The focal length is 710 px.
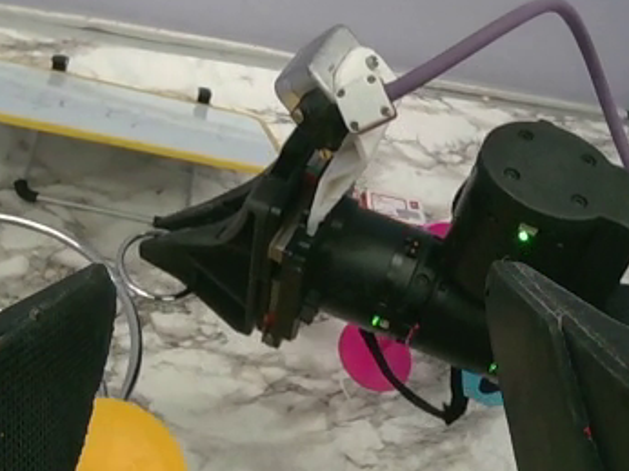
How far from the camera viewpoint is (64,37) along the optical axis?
0.763 metres

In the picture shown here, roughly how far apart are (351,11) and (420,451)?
50.6 centimetres

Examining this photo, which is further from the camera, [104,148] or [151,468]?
[104,148]

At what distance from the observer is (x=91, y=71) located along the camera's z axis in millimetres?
748

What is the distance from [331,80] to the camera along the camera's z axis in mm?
277

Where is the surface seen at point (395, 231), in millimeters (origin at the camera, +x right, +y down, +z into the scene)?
(39, -2, 339)

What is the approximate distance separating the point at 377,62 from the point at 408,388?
438 millimetres

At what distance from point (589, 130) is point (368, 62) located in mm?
831

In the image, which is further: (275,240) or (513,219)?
(275,240)

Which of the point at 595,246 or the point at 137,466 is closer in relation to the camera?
the point at 595,246

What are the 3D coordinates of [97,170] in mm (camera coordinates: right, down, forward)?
(-207, -63, 682)

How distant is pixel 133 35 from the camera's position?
0.803 m

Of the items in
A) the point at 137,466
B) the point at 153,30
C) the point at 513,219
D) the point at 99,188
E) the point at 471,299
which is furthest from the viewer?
the point at 153,30

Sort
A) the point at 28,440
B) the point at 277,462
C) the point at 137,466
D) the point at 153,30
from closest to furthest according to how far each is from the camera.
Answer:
the point at 28,440
the point at 137,466
the point at 277,462
the point at 153,30

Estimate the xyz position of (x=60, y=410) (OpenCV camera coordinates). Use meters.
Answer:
(-0.042, 0.029, 0.121)

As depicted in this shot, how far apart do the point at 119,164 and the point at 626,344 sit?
64.6cm

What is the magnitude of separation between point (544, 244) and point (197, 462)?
15.28 inches

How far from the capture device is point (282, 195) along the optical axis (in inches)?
12.59

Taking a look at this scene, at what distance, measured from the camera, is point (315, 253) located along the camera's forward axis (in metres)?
0.329

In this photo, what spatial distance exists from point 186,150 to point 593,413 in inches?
19.08

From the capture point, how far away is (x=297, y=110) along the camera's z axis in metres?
0.285

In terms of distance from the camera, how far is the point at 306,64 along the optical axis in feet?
0.916

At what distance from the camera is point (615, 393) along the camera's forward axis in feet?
0.280
